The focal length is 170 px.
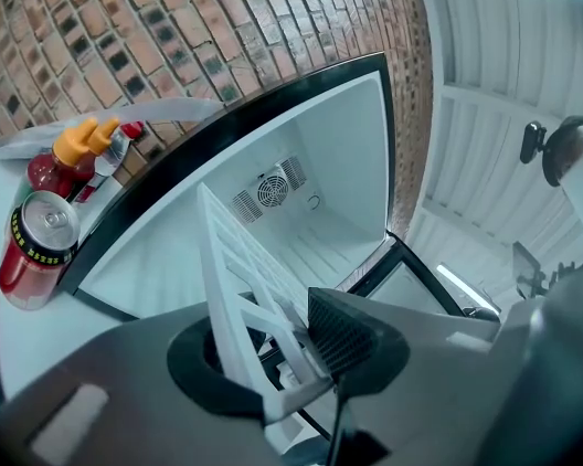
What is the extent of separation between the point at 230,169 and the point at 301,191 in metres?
0.206

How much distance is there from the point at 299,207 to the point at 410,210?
1.835m

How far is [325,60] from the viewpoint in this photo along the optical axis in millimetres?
363

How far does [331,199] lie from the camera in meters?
0.471

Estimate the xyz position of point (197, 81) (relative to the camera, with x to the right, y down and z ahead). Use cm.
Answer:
(-22.0, -34.9, 26.0)

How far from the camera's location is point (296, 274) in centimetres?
44.4

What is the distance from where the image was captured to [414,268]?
0.360 metres

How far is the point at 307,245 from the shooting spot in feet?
1.575

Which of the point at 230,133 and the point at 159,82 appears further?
the point at 159,82

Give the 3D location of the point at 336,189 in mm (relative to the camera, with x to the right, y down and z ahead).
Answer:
(116, -111, 413)

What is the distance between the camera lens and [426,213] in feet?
6.796

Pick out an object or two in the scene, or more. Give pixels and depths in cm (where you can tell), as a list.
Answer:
- shelf (242,264)
- red can (38,247)
- back wall fan (273,189): 39.0 cm

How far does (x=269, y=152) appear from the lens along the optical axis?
33.7 centimetres

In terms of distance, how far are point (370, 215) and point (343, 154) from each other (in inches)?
6.44

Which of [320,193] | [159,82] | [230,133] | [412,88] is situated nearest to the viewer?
[230,133]

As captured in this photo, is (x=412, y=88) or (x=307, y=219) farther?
(x=412, y=88)

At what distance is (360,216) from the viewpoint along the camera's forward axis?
41.1cm

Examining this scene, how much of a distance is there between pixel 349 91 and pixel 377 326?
26.4cm
